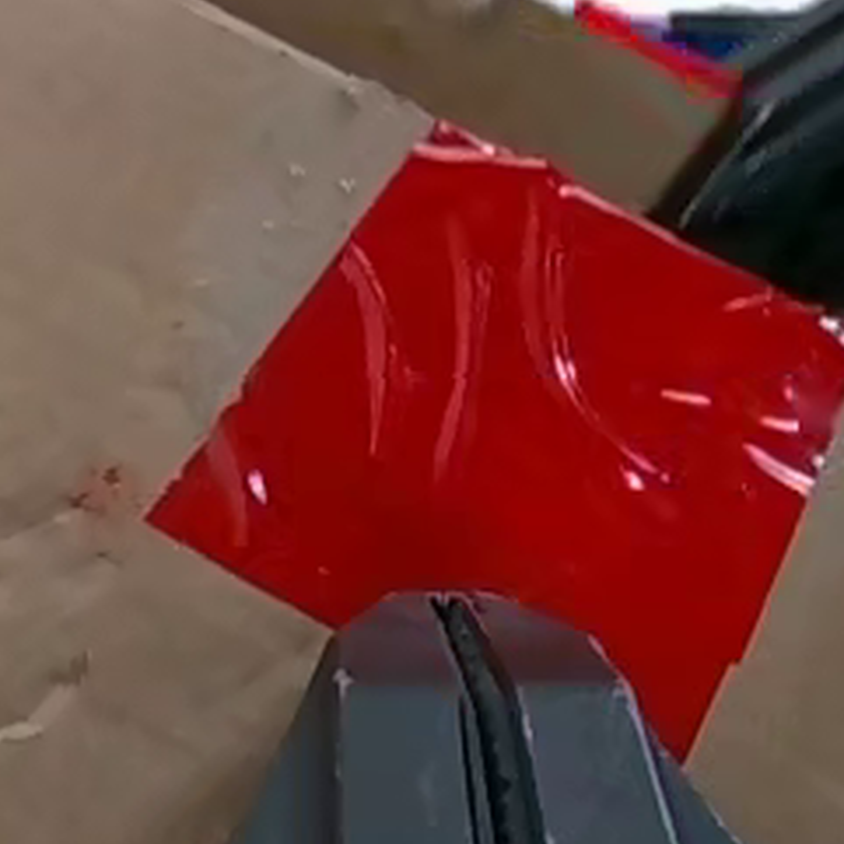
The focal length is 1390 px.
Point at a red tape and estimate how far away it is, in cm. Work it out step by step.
Location: (516, 425)
Endpoints: (291, 318), (777, 576)
Span in the image = √((777 - 291)² + (576 - 318)²) = 550 px
Physical span ≈ 4.6 cm
Depth = focal length · physical span / span in the image = 1390 · 4.6 / 550 = 11.6 cm
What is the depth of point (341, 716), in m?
0.070
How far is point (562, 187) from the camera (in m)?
0.128
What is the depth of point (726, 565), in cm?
11.5
